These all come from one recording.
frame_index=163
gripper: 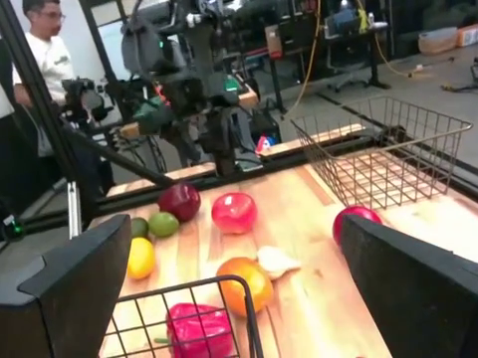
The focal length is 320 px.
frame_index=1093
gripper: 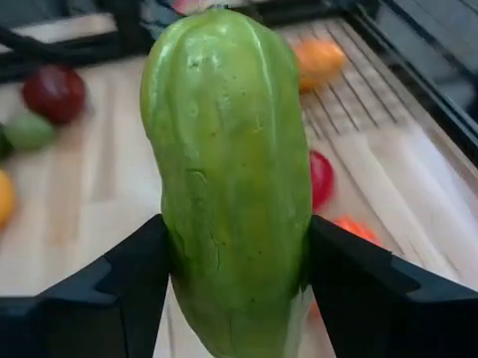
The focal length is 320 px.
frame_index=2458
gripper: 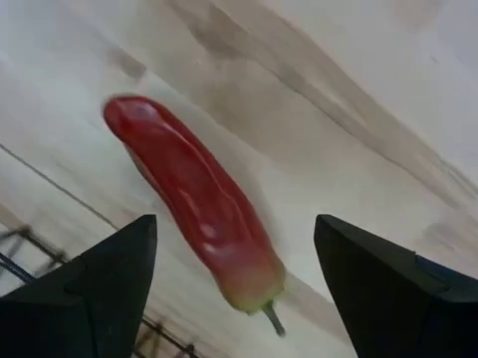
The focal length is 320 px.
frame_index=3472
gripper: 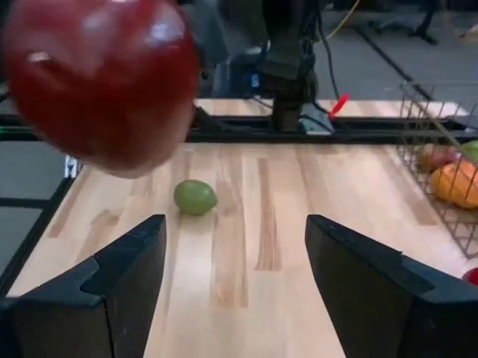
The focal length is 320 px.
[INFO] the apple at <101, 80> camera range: 103 mm
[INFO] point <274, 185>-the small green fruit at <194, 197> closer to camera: the small green fruit at <194, 197>
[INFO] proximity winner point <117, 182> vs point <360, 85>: point <117, 182>
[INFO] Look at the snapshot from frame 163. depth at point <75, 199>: 724 mm
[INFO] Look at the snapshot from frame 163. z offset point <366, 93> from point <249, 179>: 3102 mm
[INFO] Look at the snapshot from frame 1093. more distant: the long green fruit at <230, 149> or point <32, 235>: point <32, 235>
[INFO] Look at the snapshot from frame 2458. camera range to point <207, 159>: 144 mm
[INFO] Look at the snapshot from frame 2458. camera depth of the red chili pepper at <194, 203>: 146 mm
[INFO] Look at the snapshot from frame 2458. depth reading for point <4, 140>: 172 mm
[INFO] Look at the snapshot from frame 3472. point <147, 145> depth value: 125 mm
